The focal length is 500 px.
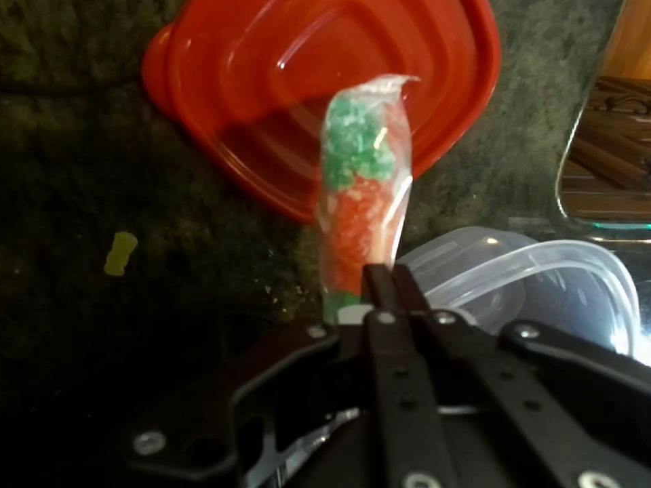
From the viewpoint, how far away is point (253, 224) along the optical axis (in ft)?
1.00

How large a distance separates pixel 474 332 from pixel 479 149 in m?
0.21

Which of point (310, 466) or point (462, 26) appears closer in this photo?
point (310, 466)

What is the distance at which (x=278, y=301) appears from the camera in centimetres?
34.1

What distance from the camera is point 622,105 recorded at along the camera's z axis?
855 millimetres

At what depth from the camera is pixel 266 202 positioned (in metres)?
0.29

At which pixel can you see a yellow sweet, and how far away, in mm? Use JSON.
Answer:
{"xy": [121, 253], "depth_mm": 294}

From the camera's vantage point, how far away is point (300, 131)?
273 millimetres

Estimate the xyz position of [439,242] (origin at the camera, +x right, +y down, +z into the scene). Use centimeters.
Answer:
(7.2, -0.1, 32.5)

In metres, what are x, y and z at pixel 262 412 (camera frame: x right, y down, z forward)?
(-0.013, 0.035, 0.103)

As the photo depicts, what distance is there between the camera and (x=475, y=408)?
0.321 ft

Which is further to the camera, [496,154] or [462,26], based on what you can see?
[496,154]

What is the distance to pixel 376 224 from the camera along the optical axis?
175 mm

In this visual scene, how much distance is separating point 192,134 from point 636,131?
692 mm

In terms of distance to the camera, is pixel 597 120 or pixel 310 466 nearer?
pixel 310 466

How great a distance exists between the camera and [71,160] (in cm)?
26.4

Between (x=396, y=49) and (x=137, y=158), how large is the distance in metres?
0.15
